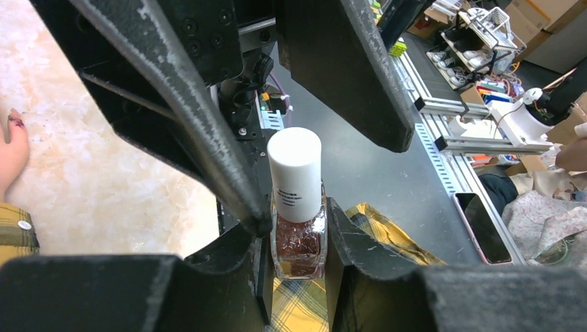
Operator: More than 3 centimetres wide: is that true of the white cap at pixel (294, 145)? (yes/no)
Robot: no
